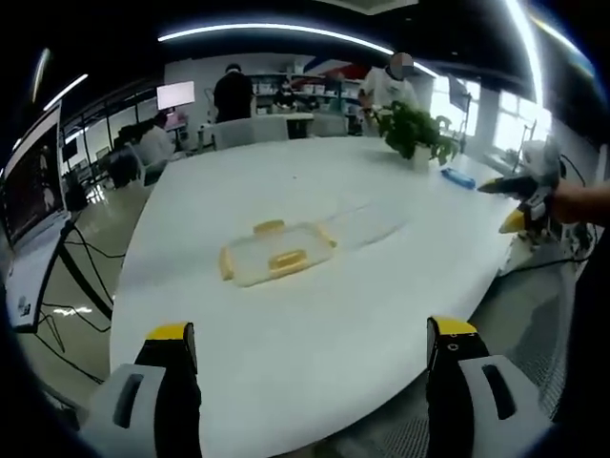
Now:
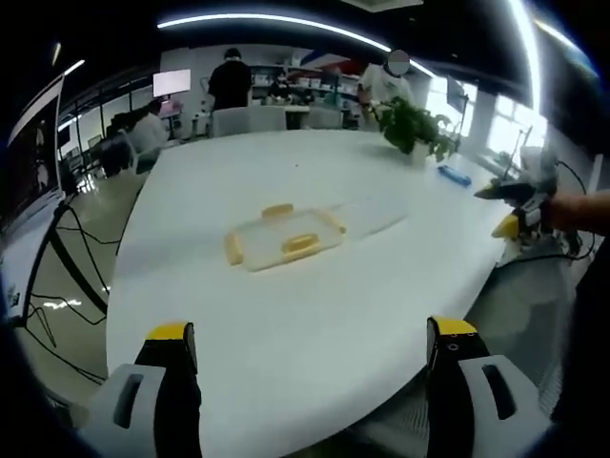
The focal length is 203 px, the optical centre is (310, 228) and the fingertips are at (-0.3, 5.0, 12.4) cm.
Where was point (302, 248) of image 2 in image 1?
[290, 264]
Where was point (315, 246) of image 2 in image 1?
[304, 262]
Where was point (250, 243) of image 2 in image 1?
[242, 258]
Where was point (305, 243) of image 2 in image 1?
[292, 260]
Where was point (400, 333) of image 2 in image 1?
[399, 340]
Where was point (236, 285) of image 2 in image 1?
[228, 300]
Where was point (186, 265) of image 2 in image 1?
[184, 280]
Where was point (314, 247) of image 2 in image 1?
[302, 263]
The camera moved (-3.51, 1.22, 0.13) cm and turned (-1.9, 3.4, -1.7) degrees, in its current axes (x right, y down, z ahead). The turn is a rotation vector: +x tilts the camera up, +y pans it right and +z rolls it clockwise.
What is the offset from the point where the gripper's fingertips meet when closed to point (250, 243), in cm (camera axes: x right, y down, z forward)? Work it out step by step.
Same point in image 1: (242, 258)
Lens distortion: small
Corrected for the turn = (242, 258) rotated by (1.9, -3.4, 1.7) degrees = (228, 249)
Parallax in x = 228 - 250 = -22 px
Pixels from centre = 228 - 310 = -82 px
Depth = (focal length · move right - pixels from centre · move ahead) / parallax = (203 · (-3.51) - (-82) · 0.13) / (-22) = (-712.53 - (-10.66)) / (-22) = -701.87 / (-22) = 31.9 cm
Right of the camera ≈ -9.9 cm
Down from the camera ≈ 2.3 cm
From the fingertips = (right, down, depth) - fingertips = (-9.9, 2.3, 31.9) - (-0.3, 5.0, 12.4) = (-9.6, -2.7, 19.5) cm
Between the fingers? no
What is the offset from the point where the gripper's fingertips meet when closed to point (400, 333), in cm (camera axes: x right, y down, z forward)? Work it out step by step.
Same point in image 1: (399, 340)
Lens distortion: too large to triangulate
Depth ≈ 21.7 cm
Right of the camera ≈ 11.6 cm
Down from the camera ≈ 13.5 cm
From the fingertips = (right, down, depth) - fingertips = (11.6, 13.5, 21.7) - (-0.3, 5.0, 12.4) = (11.9, 8.5, 9.3) cm
Between the fingers? no
